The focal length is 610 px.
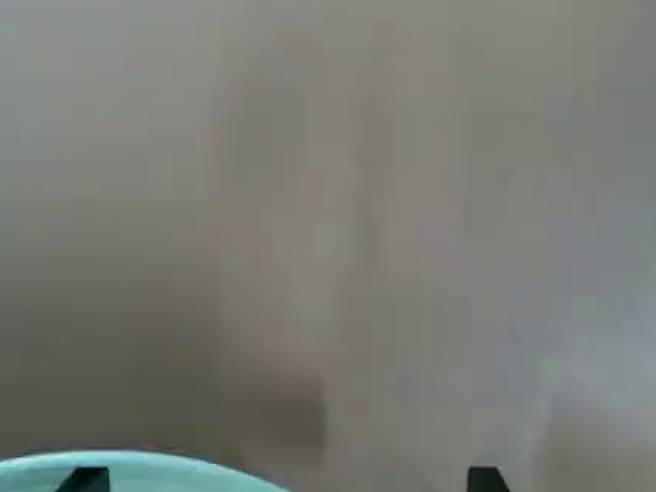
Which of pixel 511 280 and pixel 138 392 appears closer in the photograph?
pixel 138 392

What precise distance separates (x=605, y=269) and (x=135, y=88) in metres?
0.147

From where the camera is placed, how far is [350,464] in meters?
0.171

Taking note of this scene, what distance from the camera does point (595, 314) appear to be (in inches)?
7.39

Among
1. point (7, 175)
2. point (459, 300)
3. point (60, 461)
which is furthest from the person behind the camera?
point (459, 300)

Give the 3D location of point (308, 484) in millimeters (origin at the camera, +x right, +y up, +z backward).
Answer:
(-6, -68, -169)

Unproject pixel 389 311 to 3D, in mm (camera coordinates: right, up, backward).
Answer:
(18, -19, -173)

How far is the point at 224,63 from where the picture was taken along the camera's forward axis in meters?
0.163

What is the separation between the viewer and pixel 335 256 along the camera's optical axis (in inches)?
6.67

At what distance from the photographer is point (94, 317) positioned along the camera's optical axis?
0.156 meters

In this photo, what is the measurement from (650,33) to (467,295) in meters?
0.100

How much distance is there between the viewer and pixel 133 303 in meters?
0.158

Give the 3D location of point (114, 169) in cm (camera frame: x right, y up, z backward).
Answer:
(-5.5, 2.0, -15.7)

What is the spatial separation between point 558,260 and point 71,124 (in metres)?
0.143

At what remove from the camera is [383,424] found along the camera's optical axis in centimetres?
17.3

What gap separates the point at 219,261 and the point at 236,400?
0.126ft

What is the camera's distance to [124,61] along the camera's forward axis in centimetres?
15.7

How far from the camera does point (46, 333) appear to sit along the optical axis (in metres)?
0.153

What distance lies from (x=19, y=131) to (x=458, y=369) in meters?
0.135

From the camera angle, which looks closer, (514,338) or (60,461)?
(60,461)

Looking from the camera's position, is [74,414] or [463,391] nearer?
[74,414]

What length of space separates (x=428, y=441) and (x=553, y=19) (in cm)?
13.1

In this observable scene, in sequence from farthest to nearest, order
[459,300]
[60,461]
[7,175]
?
[459,300], [7,175], [60,461]
